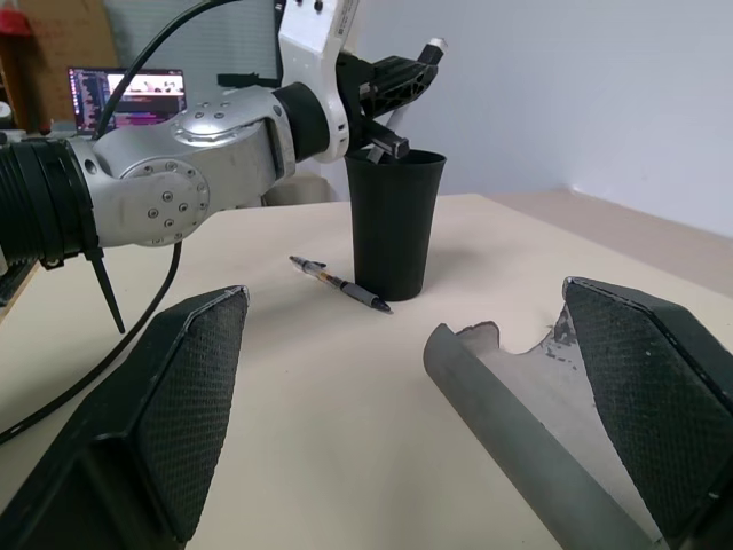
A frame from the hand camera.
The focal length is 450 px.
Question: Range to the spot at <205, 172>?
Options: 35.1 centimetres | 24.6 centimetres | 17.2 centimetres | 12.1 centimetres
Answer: 24.6 centimetres

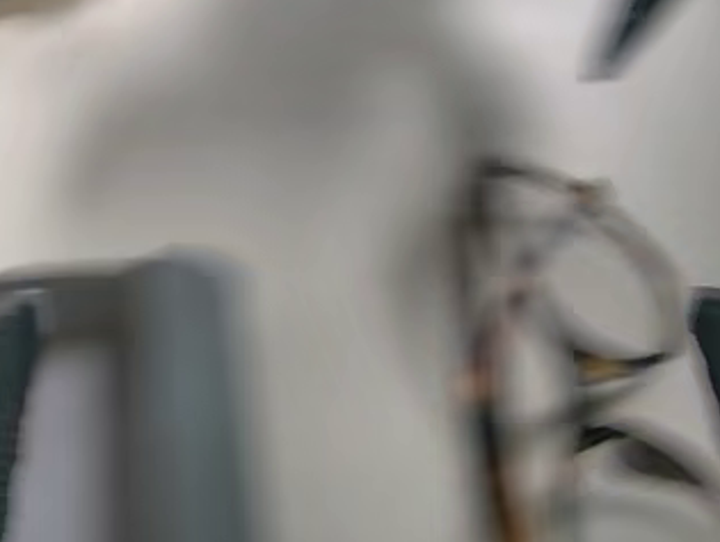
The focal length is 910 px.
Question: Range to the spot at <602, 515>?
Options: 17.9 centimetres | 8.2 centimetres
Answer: 17.9 centimetres

